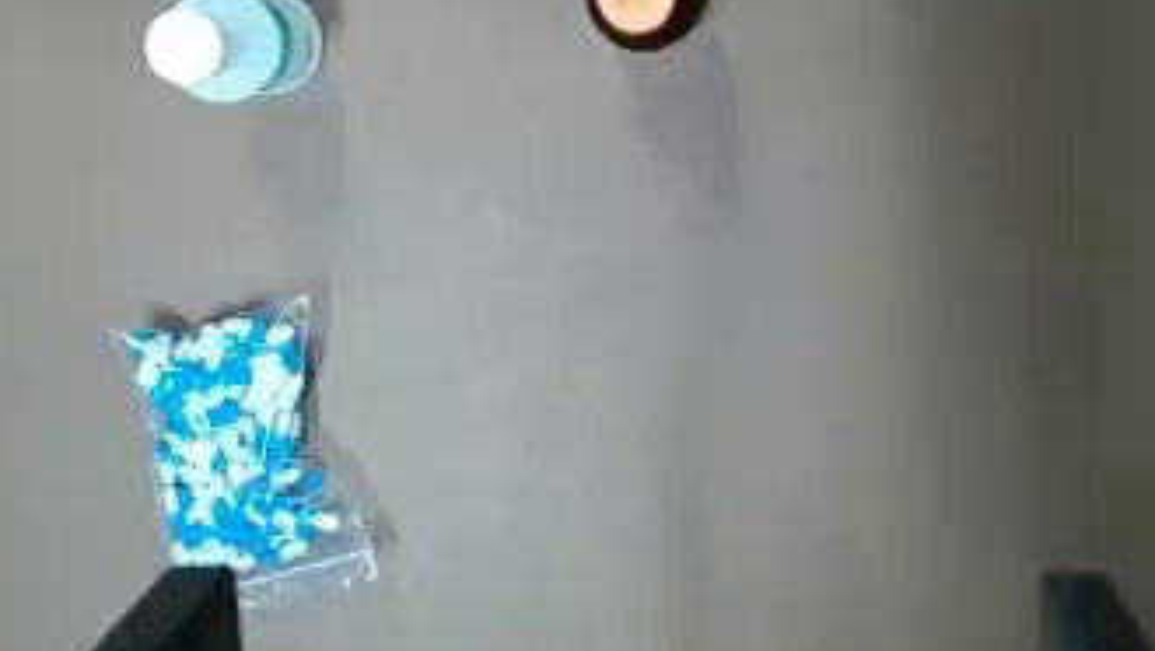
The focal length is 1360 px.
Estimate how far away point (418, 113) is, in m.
0.61
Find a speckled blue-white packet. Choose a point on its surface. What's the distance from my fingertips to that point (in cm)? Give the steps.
Where the fingertips would meet: at (648, 593), depth ≈ 15.6 cm
Speckled blue-white packet: at (260, 509), depth ≈ 62.0 cm
Forward = object depth − fingertip depth = 62.0 − 15.6 = 46.4 cm
Right of the fingertips ≈ -20.2 cm
Down from the fingertips ≈ 11.3 cm
Straight-line distance = √(forward² + right² + down²) = √(46.4² + (-20.2)² + 11.3²) = 51.9 cm
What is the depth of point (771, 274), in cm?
61.0
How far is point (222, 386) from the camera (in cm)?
61.2
